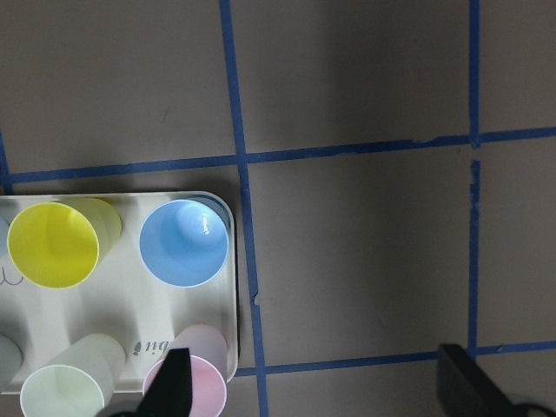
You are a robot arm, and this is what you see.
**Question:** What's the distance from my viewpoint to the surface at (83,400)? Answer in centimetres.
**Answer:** roughly 37 cm

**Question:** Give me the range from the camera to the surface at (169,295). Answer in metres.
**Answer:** roughly 0.43 m

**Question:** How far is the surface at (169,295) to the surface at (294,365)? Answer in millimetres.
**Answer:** roughly 161 mm

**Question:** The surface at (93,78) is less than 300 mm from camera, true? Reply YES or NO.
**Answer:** NO

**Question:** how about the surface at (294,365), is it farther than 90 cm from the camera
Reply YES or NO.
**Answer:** NO

